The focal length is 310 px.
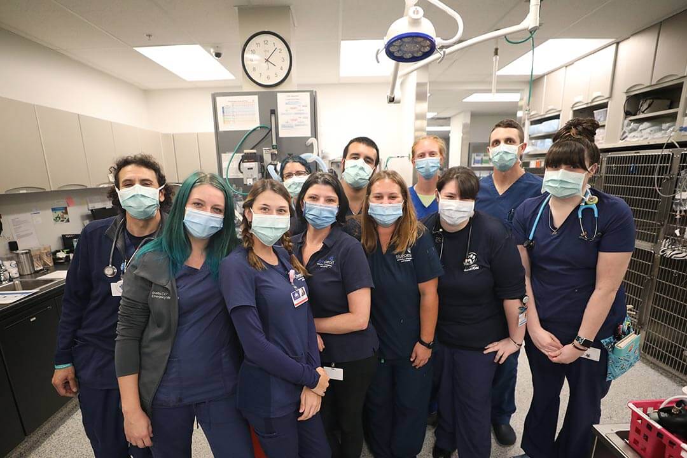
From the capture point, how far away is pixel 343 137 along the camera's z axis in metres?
5.23

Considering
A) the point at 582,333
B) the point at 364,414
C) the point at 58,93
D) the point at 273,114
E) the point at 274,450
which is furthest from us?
the point at 58,93

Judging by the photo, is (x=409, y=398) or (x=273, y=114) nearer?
(x=409, y=398)

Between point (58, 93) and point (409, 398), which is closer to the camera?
point (409, 398)

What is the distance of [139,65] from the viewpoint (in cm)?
383

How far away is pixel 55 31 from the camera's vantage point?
2859 mm

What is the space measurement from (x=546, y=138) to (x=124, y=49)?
5.75 m

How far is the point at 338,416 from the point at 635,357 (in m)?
1.38

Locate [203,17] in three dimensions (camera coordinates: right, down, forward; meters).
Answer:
(-1.25, -1.88, 2.75)

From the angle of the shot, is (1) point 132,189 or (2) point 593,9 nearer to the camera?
(1) point 132,189

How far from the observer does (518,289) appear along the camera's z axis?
4.69 ft

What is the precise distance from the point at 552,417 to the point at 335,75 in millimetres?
4556

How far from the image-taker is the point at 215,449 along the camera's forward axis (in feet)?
3.80

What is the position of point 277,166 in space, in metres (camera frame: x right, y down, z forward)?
(-0.55, -0.51, 2.56)

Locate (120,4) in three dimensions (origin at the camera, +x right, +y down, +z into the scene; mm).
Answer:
(-1784, -1794, 2475)

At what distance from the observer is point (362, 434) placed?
59.2 inches

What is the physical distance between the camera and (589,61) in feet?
13.0

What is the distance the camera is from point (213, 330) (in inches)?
44.7

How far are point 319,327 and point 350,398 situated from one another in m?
0.38

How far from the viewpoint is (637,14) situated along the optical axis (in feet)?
9.68

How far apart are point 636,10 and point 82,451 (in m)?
5.64

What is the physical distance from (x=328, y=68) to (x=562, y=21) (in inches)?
104

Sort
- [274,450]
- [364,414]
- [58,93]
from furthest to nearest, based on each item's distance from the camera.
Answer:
1. [58,93]
2. [364,414]
3. [274,450]
